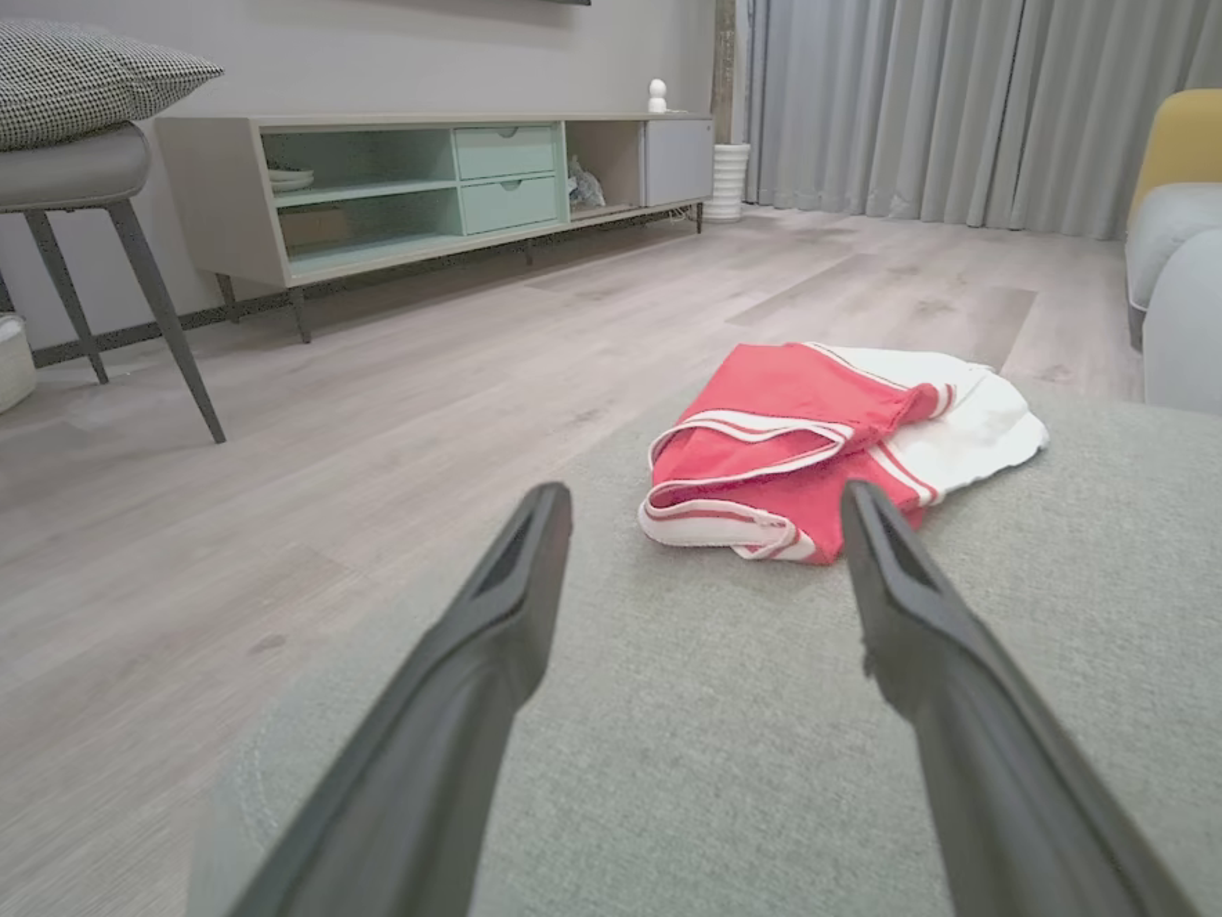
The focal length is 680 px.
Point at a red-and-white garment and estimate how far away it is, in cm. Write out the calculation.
Location: (814, 414)
Edge pixels: (655, 441), (1003, 468)
Apparent span = sqrt((1003 - 655)^2 + (468 - 441)^2) = 349 px
Physical span: about 17.3 cm
Distance from the camera = focal length * physical span / apparent span = 680 * 17.3 / 349 = 33.7 cm
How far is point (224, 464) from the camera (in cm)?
112.2
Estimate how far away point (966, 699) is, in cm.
6.7
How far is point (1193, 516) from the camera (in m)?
0.303
